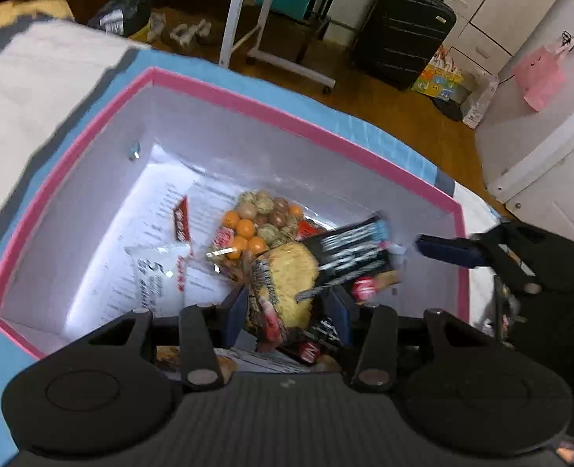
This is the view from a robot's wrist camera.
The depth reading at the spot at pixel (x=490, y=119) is 122.1 centimetres.
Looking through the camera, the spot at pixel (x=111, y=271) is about 21.2 centimetres away.
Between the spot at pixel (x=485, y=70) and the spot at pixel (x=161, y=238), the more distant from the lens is the spot at pixel (x=485, y=70).
